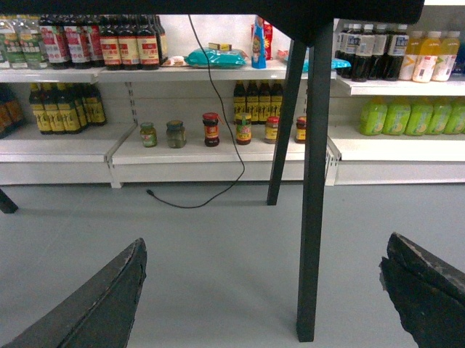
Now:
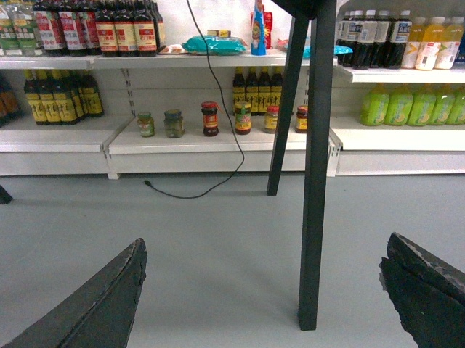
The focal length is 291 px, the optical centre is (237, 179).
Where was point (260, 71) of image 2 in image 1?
[260, 82]
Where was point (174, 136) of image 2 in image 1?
[175, 146]
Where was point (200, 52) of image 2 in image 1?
[202, 65]
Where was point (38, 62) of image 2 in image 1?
[44, 76]
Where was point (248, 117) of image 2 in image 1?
[249, 127]
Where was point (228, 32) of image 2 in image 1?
[229, 45]
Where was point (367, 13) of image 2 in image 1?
[365, 27]
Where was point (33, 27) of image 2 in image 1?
[39, 41]
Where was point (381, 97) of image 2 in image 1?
[379, 108]
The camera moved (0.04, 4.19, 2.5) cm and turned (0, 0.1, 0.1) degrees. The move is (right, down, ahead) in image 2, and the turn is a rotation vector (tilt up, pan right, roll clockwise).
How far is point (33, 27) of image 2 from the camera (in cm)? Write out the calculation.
Same point in image 1: (39, 41)
Lens distortion: small
Without the rotation = (39, 41) rotated by (0, -0.1, -0.1) degrees = (38, 41)
Parallax in y = 41 - 27 = 14 px
Pixels from centre = 41 - 179 = -138 px
Depth = (focal length · move down - pixels from centre · move ahead) / parallax = (291 · 4.19 - (-138) · 2.5) / 14 = (1219.29 - (-345)) / 14 = 1564.29 / 14 = 111.7 cm
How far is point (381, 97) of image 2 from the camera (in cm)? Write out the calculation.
Same point in image 1: (379, 108)
Lens distortion: small
Without the rotation = (379, 108) rotated by (0, -0.1, -0.1) degrees = (378, 108)
Parallax in y = 108 - 97 = 11 px
Pixels from centre = 108 - 179 = -71 px
Depth = (focal length · move down - pixels from centre · move ahead) / parallax = (291 · 4.19 - (-71) · 2.5) / 11 = (1219.29 - (-177.5)) / 11 = 1396.79 / 11 = 127.0 cm
